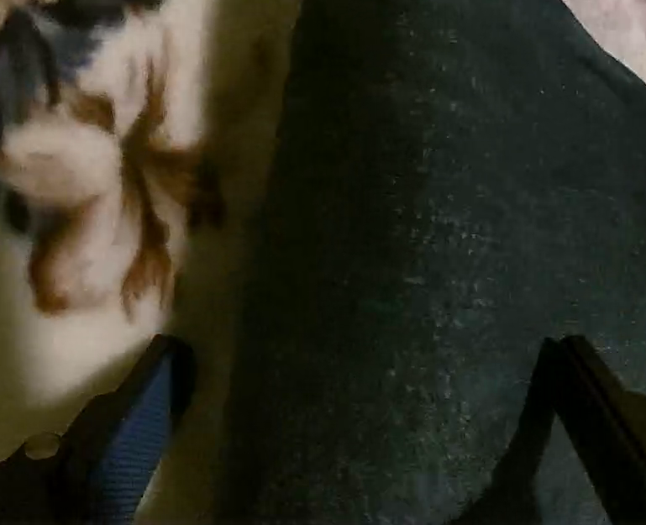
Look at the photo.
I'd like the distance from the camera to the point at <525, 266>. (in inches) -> 4.2 inches.
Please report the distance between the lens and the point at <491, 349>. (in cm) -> It's roughly 10.1 centimetres from the lens.
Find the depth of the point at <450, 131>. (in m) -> Roughly 0.094 metres.
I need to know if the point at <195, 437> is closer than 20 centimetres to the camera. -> Yes
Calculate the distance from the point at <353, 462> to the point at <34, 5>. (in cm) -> My estimate is 12.0 centimetres.
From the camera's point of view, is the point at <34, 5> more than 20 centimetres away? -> No
